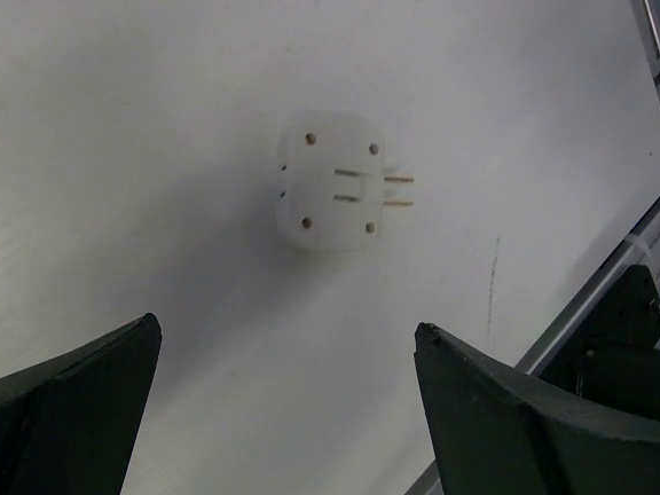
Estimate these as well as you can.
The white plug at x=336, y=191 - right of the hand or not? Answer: yes
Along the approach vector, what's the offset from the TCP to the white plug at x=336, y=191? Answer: 9.2 centimetres ahead.
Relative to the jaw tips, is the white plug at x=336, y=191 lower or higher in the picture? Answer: In the picture, the white plug at x=336, y=191 appears higher than the jaw tips.
